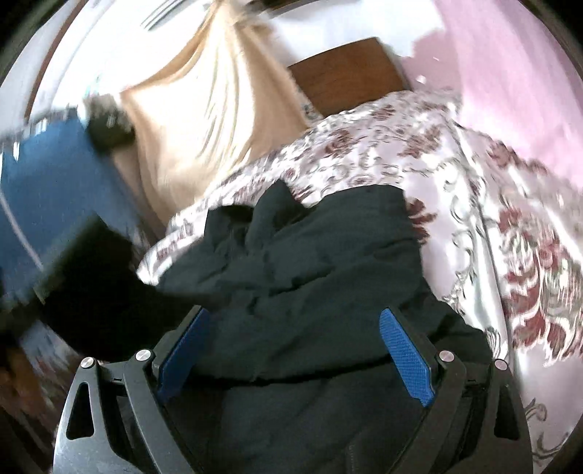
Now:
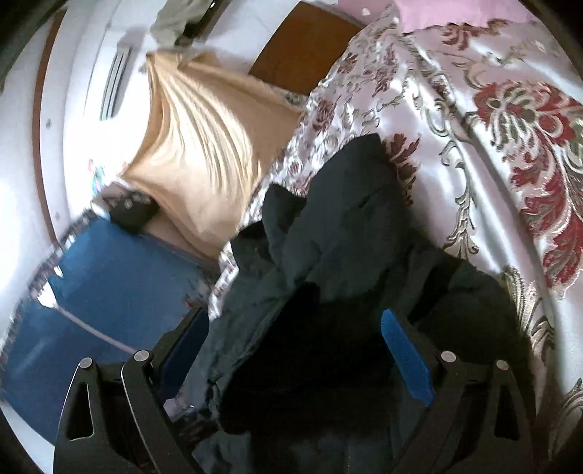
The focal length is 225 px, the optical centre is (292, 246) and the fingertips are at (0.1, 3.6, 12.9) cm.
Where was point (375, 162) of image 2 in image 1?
[403, 214]
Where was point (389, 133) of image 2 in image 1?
[410, 195]
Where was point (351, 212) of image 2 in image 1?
[378, 246]
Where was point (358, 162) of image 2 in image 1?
[387, 206]
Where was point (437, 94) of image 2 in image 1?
[472, 192]
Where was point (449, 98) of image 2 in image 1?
[479, 200]
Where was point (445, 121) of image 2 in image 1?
[472, 215]
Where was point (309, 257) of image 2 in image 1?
[318, 265]
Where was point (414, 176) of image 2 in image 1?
[425, 240]
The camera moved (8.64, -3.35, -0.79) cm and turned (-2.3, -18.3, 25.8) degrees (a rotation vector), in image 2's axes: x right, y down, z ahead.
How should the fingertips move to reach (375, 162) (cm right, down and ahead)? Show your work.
Match in image 1: (403, 214)
Lens distortion: significant, but it mostly cancels in the depth
With the camera's turn undone = (403, 214) rotated by (2.3, 18.3, -25.8) degrees = (476, 121)
Disparity in x = 476 - 375 = 101 px
Pixels from centre = 476 - 292 = 184 px
Depth = (focal length * move right - pixels from centre * move ahead) / disparity = (225 * 8.64 - 184 * (-0.79)) / 101 = (1944 - (-145.36)) / 101 = 2089.36 / 101 = 20.7 cm
Right of the camera ≈ 8.4 cm
Down from the camera ≈ -8.5 cm
Offset = (right, down, depth) - fingertips = (8.4, -8.5, 20.7) - (0.1, 3.6, 12.9) = (8.3, -12.1, 7.8) cm
Is that point where the fingertips would close? no
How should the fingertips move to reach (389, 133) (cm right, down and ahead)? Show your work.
Match in image 1: (410, 195)
Lens distortion: significant, but it mostly cancels in the depth
With the camera's turn undone = (410, 195) rotated by (2.3, 18.3, -25.8) degrees = (474, 95)
Disparity in x = 474 - 389 = 85 px
Pixels from centre = 474 - 292 = 182 px
Depth = (focal length * move right - pixels from centre * move ahead) / disparity = (225 * 8.64 - 182 * (-0.79)) / 85 = (1944 - (-143.78)) / 85 = 2087.78 / 85 = 24.6 cm
Right of the camera ≈ 12.7 cm
Down from the camera ≈ -14.8 cm
Offset = (right, down, depth) - fingertips = (12.7, -14.8, 24.6) - (0.1, 3.6, 12.9) = (12.6, -18.4, 11.7) cm
Is that point where the fingertips would close? no
